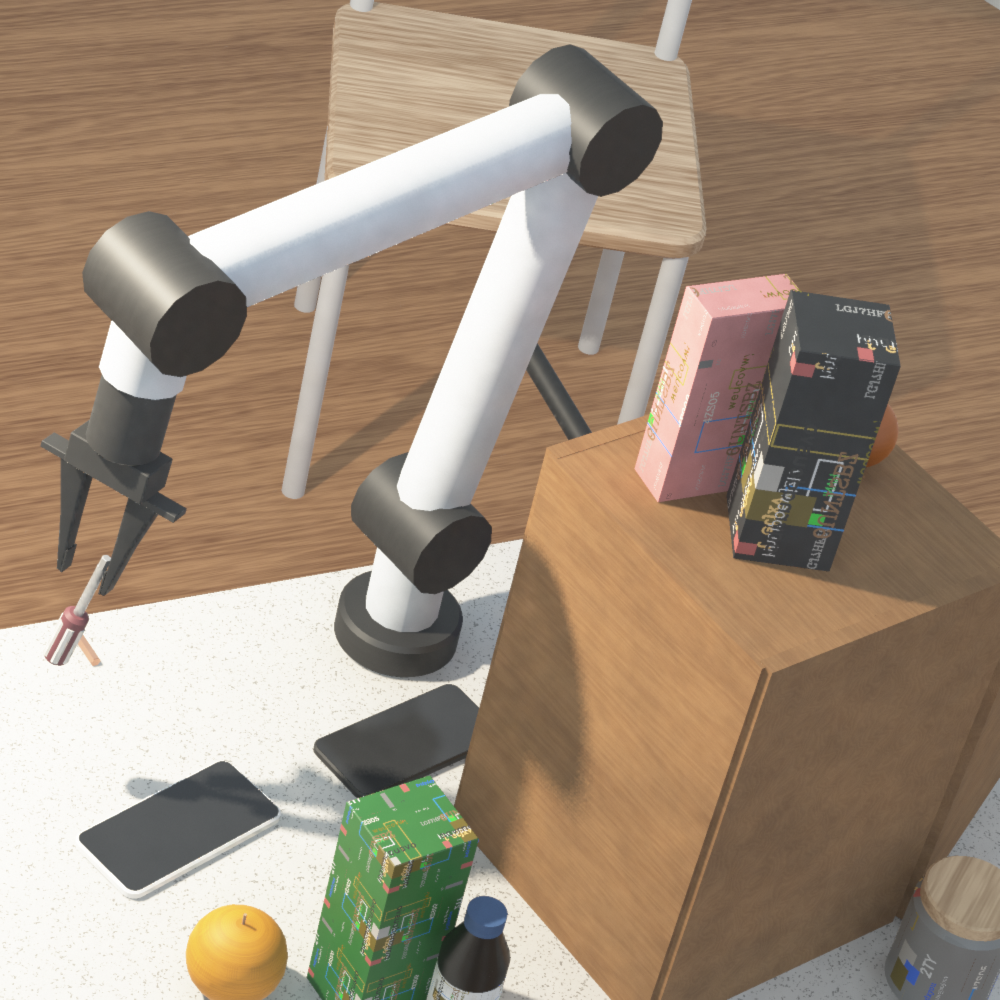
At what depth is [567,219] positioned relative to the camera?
2373mm

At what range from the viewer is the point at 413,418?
388.1 cm

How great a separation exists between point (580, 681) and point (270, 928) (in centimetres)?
29.4

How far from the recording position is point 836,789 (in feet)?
7.479

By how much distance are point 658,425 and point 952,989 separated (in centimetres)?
52.8

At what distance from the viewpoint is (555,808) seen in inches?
93.01

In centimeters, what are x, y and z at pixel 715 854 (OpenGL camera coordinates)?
(15.6, -25.7, -222.6)

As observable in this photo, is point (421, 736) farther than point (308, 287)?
No

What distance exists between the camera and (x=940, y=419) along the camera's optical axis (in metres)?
4.097

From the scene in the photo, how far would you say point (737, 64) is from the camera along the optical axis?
15.428 ft

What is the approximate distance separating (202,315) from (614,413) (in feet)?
6.090

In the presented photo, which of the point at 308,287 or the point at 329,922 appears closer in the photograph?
the point at 329,922

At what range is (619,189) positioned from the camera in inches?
93.12

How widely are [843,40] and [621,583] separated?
276.0cm

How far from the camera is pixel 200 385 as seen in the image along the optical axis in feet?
12.631

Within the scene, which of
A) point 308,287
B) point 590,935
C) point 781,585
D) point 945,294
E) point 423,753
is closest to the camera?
point 781,585

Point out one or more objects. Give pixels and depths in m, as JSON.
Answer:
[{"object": "phone", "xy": [177, 829], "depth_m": 2.409}]

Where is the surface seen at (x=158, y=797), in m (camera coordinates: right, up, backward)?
(-0.271, -0.236, -2.432)
